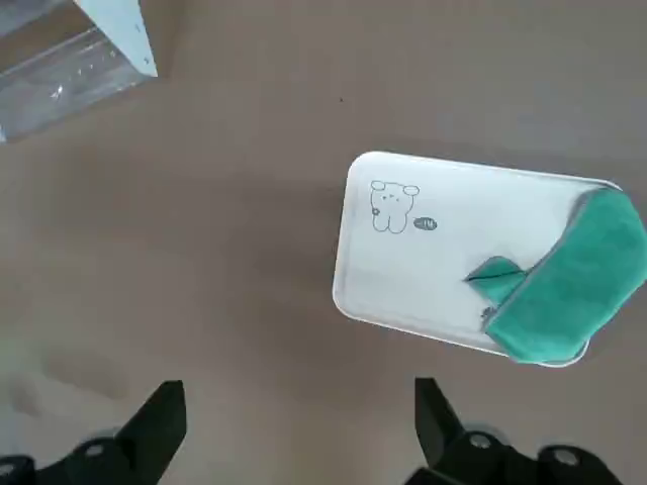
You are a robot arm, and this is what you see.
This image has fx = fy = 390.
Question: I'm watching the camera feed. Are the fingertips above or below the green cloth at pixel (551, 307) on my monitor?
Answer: Below.

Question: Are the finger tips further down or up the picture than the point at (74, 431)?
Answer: Up.

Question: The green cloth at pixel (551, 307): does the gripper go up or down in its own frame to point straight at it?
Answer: Down.

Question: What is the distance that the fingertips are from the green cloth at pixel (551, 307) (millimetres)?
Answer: 378 millimetres.

